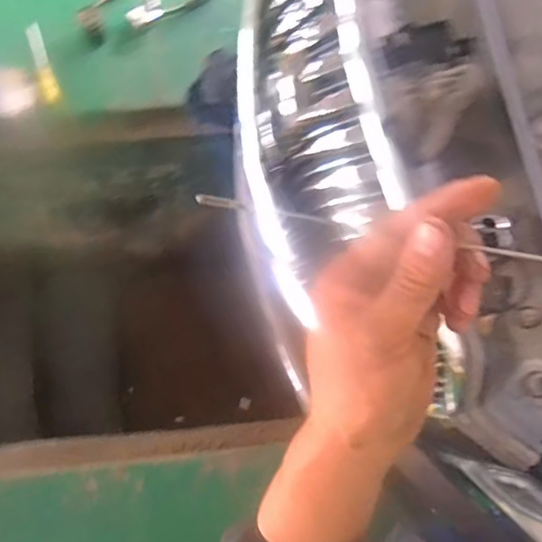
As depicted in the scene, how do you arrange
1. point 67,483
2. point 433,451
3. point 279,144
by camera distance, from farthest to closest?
point 67,483 > point 279,144 > point 433,451

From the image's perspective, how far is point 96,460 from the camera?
130.4cm

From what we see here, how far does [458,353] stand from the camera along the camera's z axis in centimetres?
69.9

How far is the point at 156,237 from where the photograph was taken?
2.293m

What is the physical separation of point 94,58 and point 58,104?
0.153m

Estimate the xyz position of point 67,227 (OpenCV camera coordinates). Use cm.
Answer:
(-74.3, -15.8, 209.5)

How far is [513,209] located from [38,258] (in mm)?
1816

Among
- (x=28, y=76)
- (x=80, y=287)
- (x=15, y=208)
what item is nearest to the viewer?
(x=28, y=76)

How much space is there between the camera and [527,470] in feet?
2.228

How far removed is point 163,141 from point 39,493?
3.108 ft

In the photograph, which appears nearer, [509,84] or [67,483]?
[509,84]

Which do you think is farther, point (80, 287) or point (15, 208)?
point (80, 287)

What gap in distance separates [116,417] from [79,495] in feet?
3.814

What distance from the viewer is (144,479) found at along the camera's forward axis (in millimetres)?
1309

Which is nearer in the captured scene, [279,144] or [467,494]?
[467,494]

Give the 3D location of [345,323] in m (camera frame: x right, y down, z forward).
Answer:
(0.034, 0.025, 0.271)

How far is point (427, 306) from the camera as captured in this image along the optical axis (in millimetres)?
267

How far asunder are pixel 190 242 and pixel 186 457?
44.89 inches

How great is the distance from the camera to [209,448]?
4.496 feet

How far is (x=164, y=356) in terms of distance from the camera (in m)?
2.499

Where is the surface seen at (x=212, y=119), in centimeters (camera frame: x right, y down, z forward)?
(-15.5, -39.1, 154.8)

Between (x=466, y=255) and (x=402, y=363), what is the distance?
5.7 centimetres

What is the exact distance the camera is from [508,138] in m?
0.764
